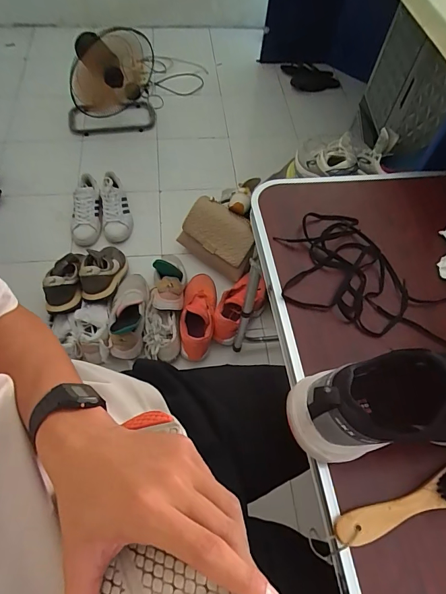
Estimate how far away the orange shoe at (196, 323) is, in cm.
110.6
